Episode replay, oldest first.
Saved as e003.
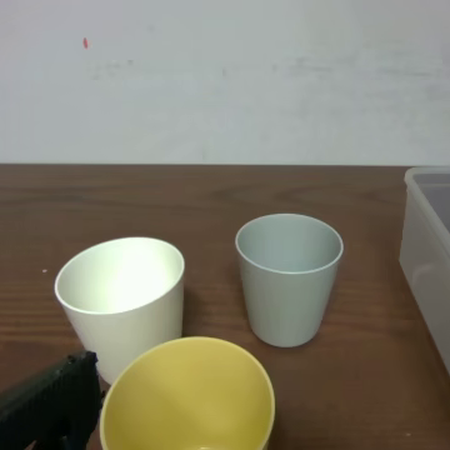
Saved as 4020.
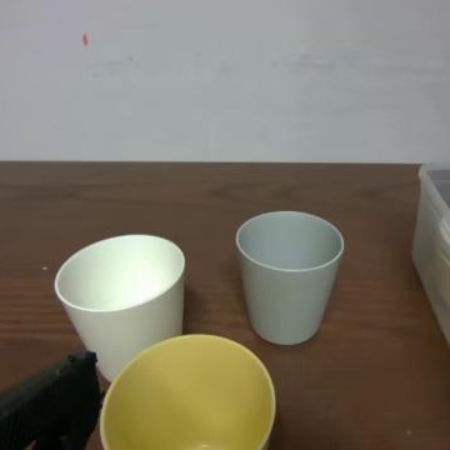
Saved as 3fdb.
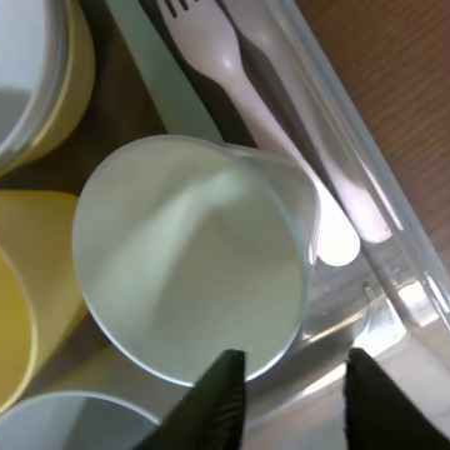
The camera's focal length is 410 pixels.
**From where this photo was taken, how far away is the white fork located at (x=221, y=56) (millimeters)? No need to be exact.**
192

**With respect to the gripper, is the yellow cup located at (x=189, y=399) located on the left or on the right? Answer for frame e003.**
left

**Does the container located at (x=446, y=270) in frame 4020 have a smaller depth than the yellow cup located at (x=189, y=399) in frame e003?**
No.

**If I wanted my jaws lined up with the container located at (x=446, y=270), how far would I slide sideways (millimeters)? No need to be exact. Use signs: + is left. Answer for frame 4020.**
-120

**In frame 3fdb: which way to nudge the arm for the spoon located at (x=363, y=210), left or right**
right

